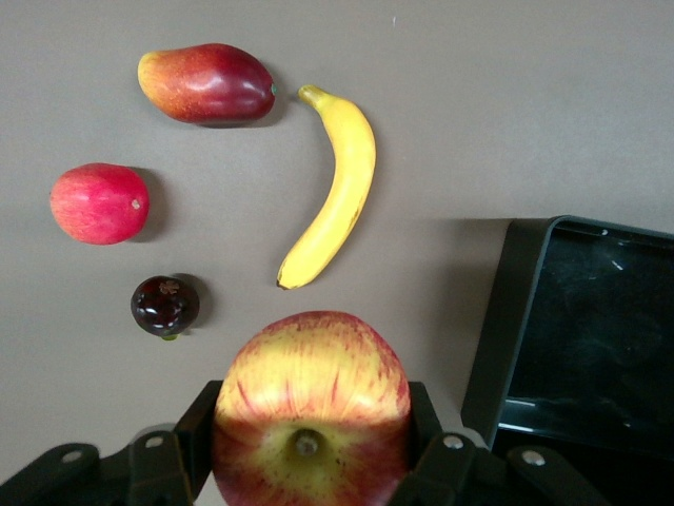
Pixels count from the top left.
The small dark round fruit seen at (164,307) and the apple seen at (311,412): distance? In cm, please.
30.7 cm
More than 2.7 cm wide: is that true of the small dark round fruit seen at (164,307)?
yes
